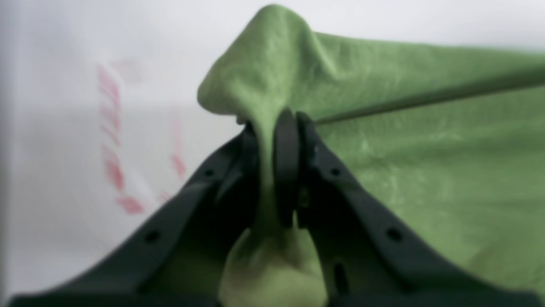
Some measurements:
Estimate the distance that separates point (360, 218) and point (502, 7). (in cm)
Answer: 32.4 centimeters
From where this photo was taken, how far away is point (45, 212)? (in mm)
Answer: 324 millimeters
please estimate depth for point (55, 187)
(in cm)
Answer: 32.8 centimeters
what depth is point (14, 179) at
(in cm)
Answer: 34.1 centimeters
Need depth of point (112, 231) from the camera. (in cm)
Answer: 30.4 centimeters
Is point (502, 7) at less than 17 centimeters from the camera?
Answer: no
